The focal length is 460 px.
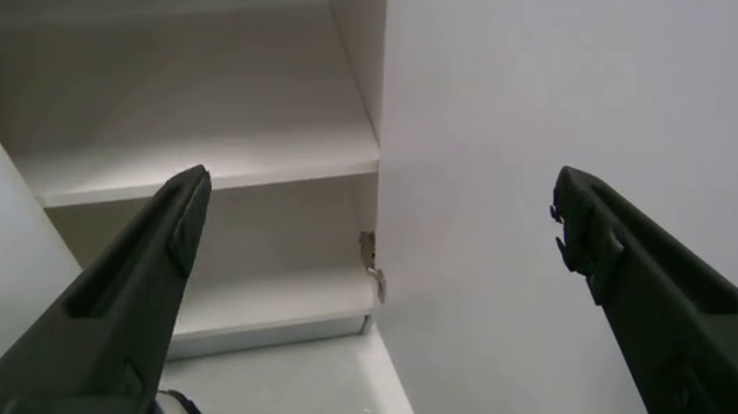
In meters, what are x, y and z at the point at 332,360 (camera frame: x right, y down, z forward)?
(-0.061, 0.249, 0.751)

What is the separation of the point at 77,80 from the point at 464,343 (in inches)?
23.41

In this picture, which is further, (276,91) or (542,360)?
(276,91)

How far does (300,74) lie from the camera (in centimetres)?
61.5

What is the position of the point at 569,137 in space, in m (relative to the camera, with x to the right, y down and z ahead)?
(0.086, -0.030, 0.198)

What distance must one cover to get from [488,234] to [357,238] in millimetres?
474

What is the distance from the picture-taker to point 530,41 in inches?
8.38

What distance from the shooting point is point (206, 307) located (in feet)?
2.225

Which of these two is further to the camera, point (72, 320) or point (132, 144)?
point (132, 144)

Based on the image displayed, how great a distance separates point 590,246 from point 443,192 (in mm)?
242

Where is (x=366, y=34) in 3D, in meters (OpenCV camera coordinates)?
(-0.004, -0.188, 0.490)

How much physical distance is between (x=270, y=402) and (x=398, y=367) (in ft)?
0.748

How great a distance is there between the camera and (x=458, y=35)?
278mm

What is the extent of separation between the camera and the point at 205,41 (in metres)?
0.682

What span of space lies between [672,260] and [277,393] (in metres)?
0.714

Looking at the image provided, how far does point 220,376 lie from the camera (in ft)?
2.399

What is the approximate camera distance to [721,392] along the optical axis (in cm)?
6.9

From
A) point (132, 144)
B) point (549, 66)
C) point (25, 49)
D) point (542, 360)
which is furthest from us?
point (25, 49)

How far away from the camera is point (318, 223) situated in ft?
2.529

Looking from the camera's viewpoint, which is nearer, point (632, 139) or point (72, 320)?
point (72, 320)

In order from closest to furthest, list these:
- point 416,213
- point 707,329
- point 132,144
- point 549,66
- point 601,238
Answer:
point 707,329
point 601,238
point 549,66
point 416,213
point 132,144

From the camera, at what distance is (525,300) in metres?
0.260

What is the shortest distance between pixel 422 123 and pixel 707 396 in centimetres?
30.7
